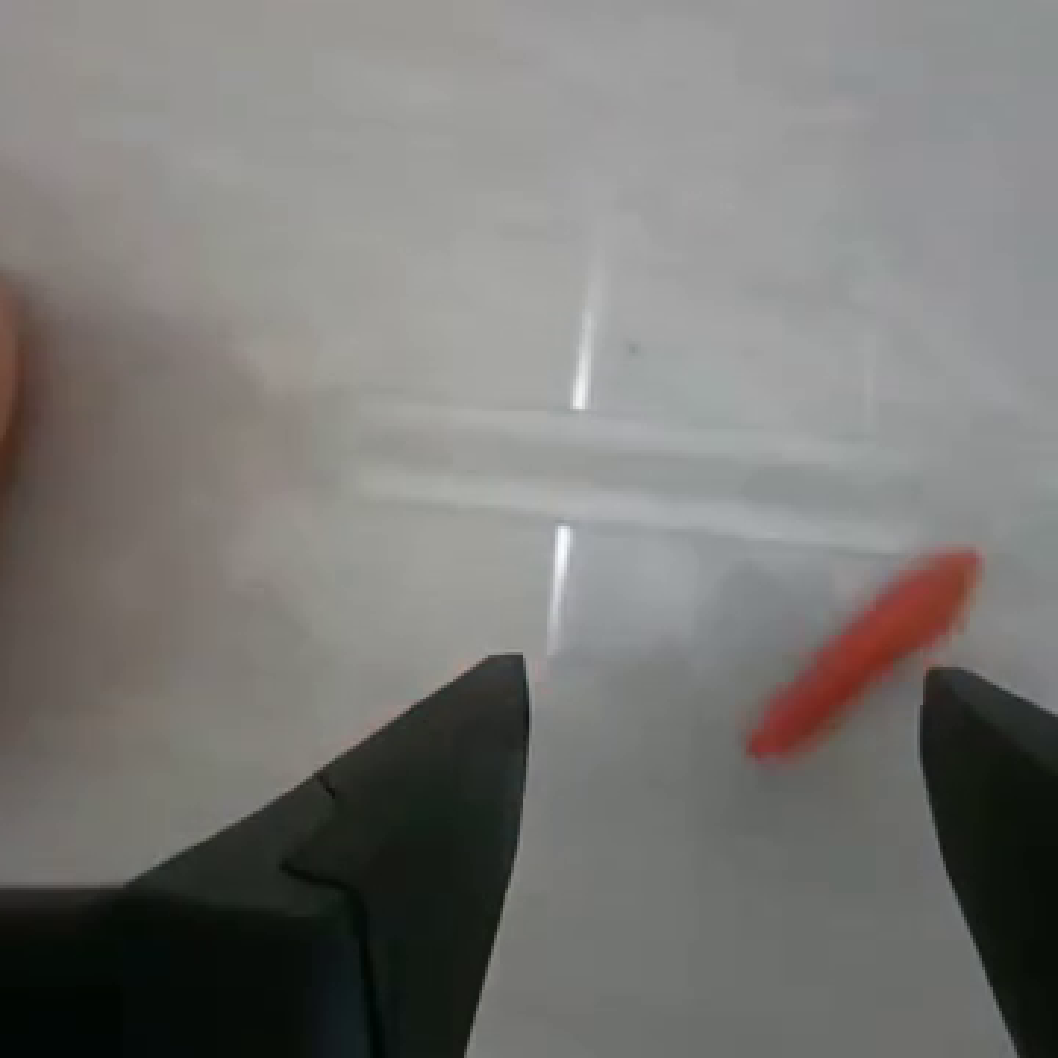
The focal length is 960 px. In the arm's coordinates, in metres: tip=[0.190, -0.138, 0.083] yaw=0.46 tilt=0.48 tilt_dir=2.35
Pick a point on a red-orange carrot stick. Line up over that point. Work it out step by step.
Red-orange carrot stick: at (918, 606)
Going straight down, the gripper lands at: (768, 668)
Error right in the picture ≈ 0.029 m
Error up in the picture ≈ 0.012 m
Picture right, in the arm's axes = (cos(yaw), sin(yaw)) = (cos(0.46), sin(0.46)) = (0.896, 0.444)
Picture up, in the arm's axes = (-sin(yaw), cos(yaw)) = (-0.444, 0.896)
Move = error right · picture right + error up · picture up = 0.029 · (0.896, 0.444) + 0.012 · (-0.444, 0.896) = (0.021, 0.024) m
Goal = tip + move = (0.190, -0.138) + (0.021, 0.024) = (0.211, -0.114) m
Distance to move = √(0.021² + 0.024²) = 0.032 m
Lined up to begin with (within 0.02 m)? 0.032 ≥ 0.02, so no
